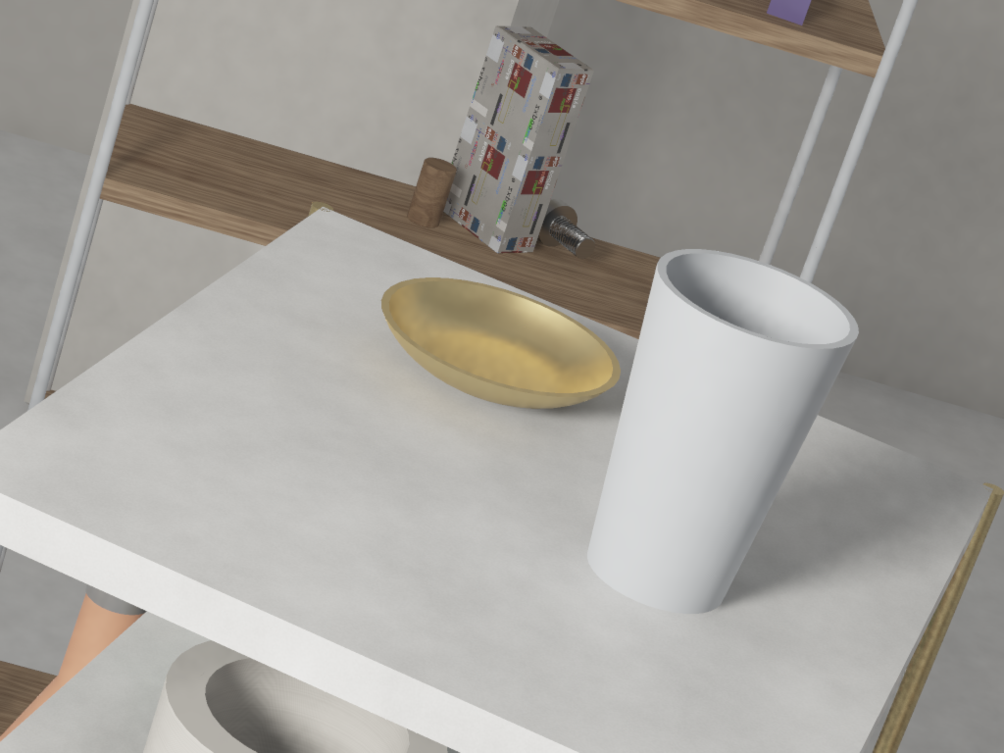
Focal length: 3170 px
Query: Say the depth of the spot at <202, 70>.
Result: Roughly 3765 mm.
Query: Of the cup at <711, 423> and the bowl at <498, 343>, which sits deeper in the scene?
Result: I'd go with the bowl.
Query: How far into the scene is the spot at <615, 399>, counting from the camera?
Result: That's 1187 mm.
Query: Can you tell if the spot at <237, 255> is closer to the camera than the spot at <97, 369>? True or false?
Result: False
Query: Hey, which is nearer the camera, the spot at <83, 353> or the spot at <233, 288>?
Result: Going with the spot at <233, 288>.
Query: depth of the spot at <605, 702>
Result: Somewhere near 972 mm.
